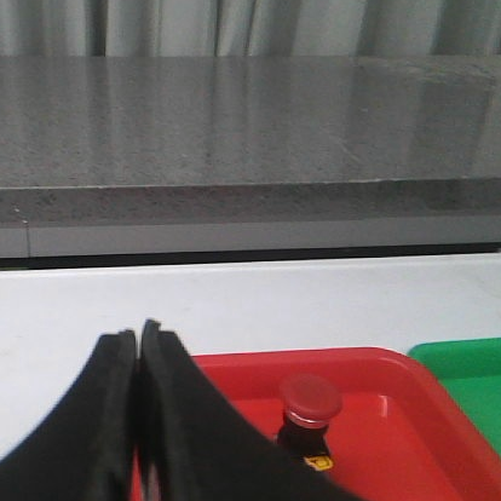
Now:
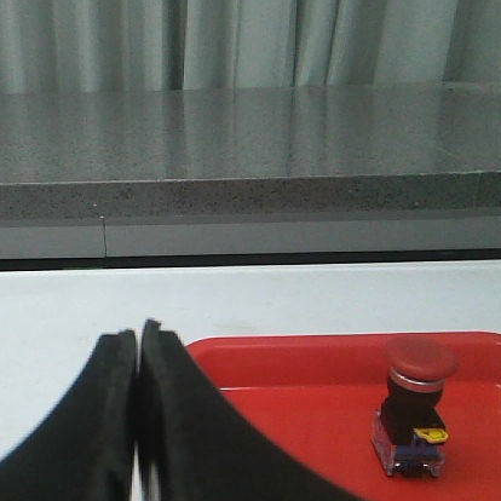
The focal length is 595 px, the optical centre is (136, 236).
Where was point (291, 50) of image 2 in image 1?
[214, 19]
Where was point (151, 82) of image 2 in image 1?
[74, 45]
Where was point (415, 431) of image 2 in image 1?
[305, 459]
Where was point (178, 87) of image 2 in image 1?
[101, 53]
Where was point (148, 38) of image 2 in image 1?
[70, 1]
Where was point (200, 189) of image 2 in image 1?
[121, 195]
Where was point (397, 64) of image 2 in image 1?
[314, 38]
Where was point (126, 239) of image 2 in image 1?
[49, 241]
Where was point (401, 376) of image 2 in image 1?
[294, 414]
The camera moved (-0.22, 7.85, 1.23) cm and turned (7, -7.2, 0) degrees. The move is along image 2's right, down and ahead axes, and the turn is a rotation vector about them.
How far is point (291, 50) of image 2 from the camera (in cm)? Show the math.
Same point in image 1: (214, 19)
Lens distortion: small
Without the rotation = (214, 19) rotated by (-7, 7.2, 0) degrees = (288, 94)
Parallax in y = 94 − 50 = 44 px
Pixels from centre = 94 − 236 = -142 px
Depth = (focal length × move down − pixels from centre × move ahead) / parallax = (595 × 7.85 − (-142) × 1.23) / 44 = (4670.75 − (-174.66)) / 44 = 4845.41 / 44 = 110.1 cm
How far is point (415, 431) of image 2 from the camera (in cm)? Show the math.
Same point in image 1: (305, 459)
Lens distortion: small
Without the rotation = (305, 459) rotated by (-7, 7.2, 0) degrees = (402, 560)
Parallax in y = 560 − 431 = 129 px
Pixels from centre = 560 − 236 = 324 px
Depth = (focal length × move down − pixels from centre × move ahead) / parallax = (595 × 7.85 − 324 × 1.23) / 129 = (4670.75 − 398.52) / 129 = 4272.23 / 129 = 33.1 cm
